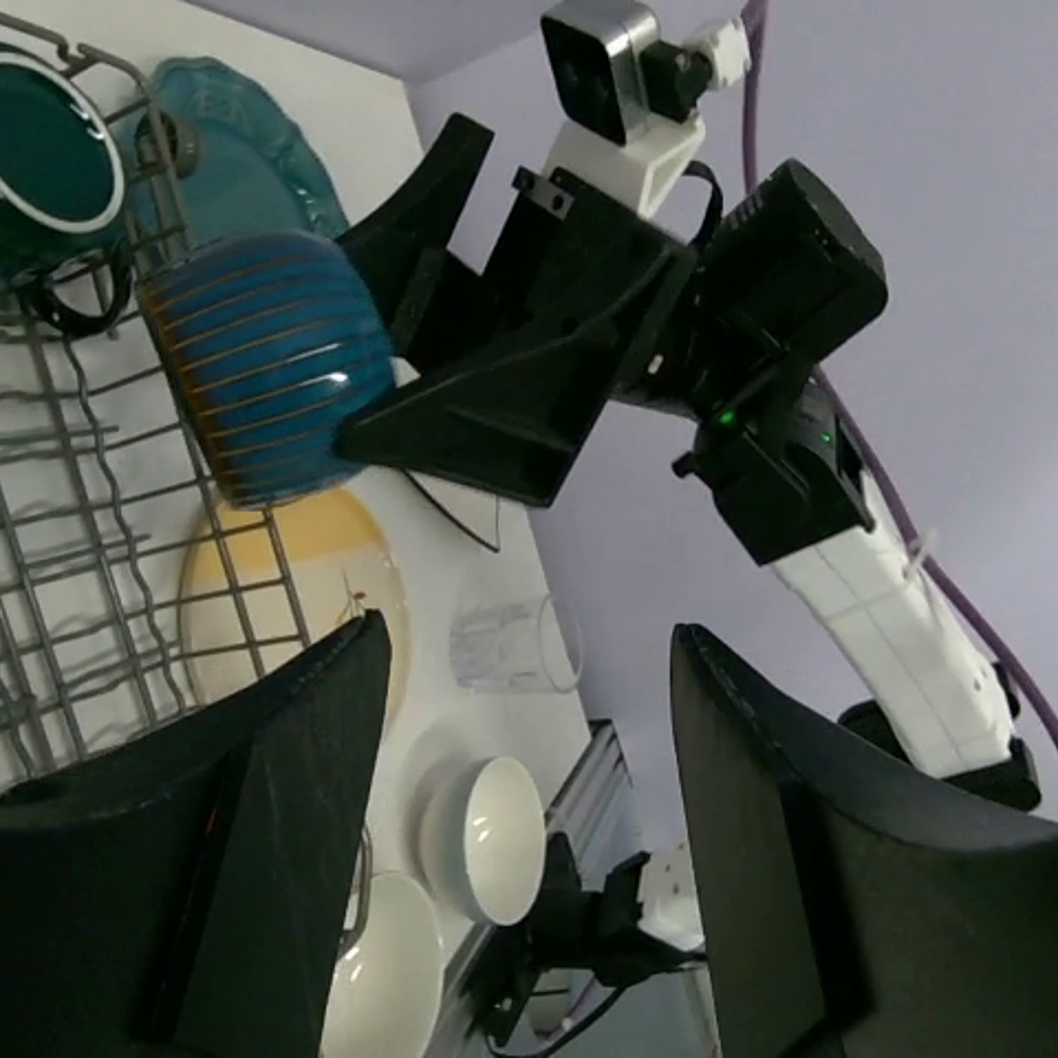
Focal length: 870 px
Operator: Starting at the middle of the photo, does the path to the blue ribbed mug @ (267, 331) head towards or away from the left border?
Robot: towards
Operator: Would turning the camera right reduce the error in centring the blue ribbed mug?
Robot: no
